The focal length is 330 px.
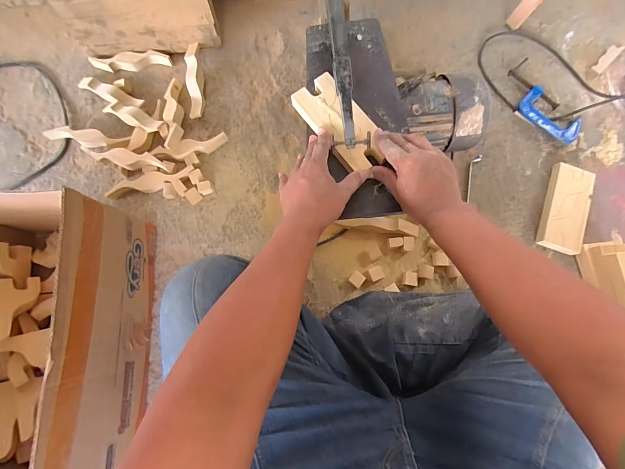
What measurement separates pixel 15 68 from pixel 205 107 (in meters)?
0.447

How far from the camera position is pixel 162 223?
2.224 ft

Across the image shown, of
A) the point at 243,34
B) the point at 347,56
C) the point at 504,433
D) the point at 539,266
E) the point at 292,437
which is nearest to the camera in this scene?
the point at 539,266

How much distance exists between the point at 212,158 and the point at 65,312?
0.408 meters

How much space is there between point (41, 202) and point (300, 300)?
0.597 m

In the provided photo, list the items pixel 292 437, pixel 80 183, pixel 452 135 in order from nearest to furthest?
pixel 292 437 < pixel 452 135 < pixel 80 183

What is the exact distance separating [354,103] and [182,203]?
1.330ft

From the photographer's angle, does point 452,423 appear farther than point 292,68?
No

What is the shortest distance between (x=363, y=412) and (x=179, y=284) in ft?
0.862

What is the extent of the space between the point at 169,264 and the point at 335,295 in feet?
1.137

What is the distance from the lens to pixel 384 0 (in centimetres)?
79.8

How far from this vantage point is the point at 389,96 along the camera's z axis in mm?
545

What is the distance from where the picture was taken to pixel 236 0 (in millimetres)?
799

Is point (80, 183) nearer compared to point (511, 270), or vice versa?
point (511, 270)

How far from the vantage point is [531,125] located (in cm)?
71.9

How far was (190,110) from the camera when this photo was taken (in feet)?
2.355

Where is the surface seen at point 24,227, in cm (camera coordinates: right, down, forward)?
(-54.8, -1.3, 62.0)

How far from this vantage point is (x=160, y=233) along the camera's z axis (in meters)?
0.674

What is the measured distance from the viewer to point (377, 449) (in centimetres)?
35.2

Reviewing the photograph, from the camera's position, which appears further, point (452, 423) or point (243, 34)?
point (243, 34)

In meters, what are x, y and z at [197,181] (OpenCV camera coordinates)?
(-0.238, -0.109, 0.674)

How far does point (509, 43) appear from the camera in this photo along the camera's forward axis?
30.39 inches

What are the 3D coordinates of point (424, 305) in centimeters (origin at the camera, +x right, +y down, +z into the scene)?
(19.8, 12.5, 57.4)
